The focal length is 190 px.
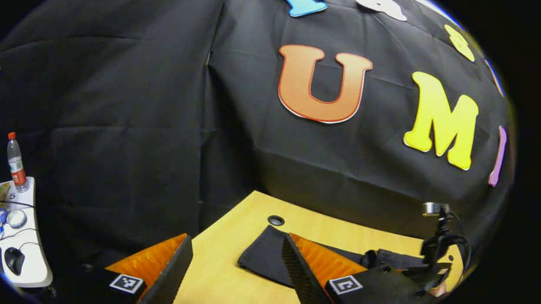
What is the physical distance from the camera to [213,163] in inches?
28.44

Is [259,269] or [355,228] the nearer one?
[259,269]

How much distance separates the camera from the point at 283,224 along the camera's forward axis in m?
0.539

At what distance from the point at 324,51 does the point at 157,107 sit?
0.591 meters

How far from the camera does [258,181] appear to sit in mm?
711

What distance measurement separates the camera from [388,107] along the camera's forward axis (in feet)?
1.620

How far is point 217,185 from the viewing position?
0.758 metres

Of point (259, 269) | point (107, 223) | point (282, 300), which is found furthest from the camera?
point (107, 223)

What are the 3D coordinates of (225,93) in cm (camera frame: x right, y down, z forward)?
(-15.4, -24.1, 62.5)

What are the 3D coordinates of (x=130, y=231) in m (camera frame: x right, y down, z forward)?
(-0.545, 0.359, 0.525)

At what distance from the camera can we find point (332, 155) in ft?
1.907

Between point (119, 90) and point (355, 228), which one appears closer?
point (119, 90)

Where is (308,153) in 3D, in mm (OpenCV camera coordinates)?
(125, 4, 605)

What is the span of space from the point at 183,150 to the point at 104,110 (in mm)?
329

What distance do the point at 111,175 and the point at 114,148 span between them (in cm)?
10.3

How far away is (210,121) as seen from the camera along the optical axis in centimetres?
66.4

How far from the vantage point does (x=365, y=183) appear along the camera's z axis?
1.816 ft

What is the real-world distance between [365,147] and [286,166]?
27.5cm

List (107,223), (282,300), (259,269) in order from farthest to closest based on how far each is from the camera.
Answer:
(107,223) > (259,269) > (282,300)

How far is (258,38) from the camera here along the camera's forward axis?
22.70 inches

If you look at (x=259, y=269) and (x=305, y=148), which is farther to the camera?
(x=305, y=148)

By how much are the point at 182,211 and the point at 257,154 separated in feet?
1.391

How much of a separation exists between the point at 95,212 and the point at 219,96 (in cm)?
66.4
